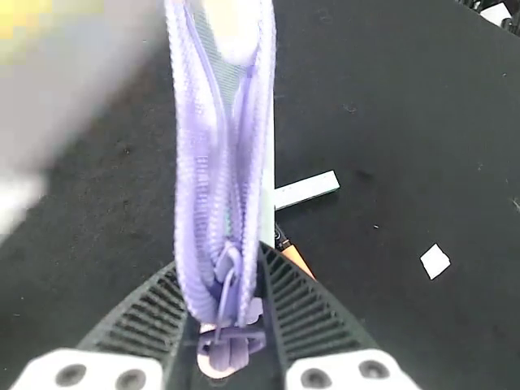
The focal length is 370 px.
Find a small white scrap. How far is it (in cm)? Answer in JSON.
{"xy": [435, 262], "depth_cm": 31.7}
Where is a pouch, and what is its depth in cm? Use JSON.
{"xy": [223, 153], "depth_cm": 10.7}
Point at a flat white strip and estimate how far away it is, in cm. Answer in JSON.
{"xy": [306, 188], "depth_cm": 31.0}
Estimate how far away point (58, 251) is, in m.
0.288
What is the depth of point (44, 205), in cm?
29.5
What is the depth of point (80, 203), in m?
0.298
